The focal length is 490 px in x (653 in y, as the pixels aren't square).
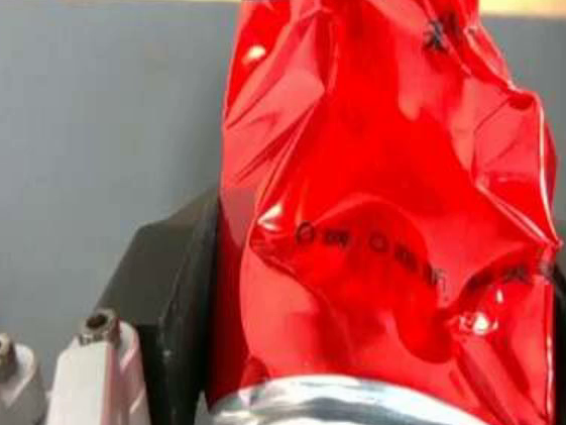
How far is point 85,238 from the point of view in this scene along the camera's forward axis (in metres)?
0.231

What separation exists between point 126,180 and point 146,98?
4.1 centimetres

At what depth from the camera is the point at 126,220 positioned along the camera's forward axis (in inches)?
9.20

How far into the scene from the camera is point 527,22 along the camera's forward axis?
276 mm

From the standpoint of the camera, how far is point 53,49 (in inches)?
11.27

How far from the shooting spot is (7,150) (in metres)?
0.255

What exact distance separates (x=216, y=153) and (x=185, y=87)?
41mm

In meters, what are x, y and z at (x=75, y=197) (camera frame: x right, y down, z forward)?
(-0.099, -0.005, 0.241)

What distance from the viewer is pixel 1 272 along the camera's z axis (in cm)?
22.5

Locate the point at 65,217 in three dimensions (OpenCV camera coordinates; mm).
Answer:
(-102, 2, 236)

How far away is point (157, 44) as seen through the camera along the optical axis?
284 mm

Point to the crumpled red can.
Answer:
[384,238]

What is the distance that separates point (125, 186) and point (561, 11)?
26.0 cm

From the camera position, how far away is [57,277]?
223mm
